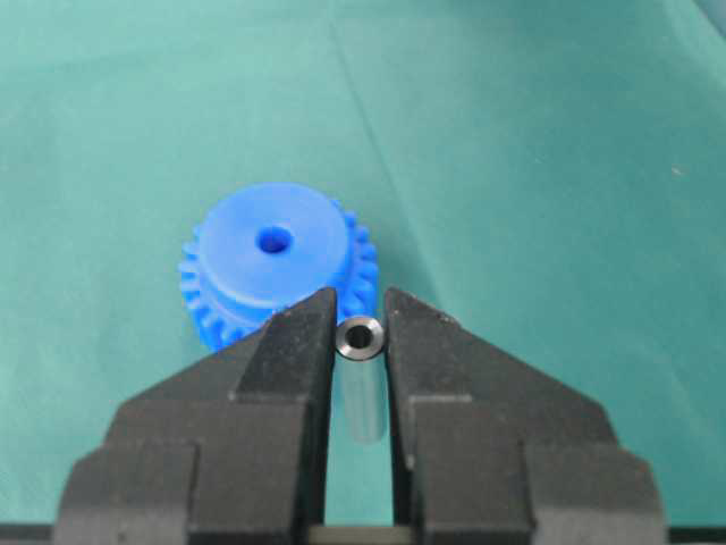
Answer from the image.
**Range to the small silvery metal shaft at 362,337?
A: 32.9 cm
B: 15.6 cm**
B: 15.6 cm

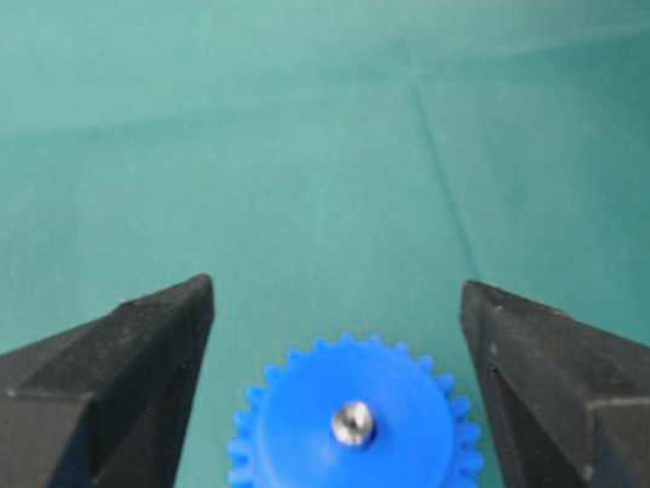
**Range to pixel 38,314?
A: 47.7 cm
B: 20.0 cm
C: 30.9 cm
D: 12.9 cm**
C: 30.9 cm

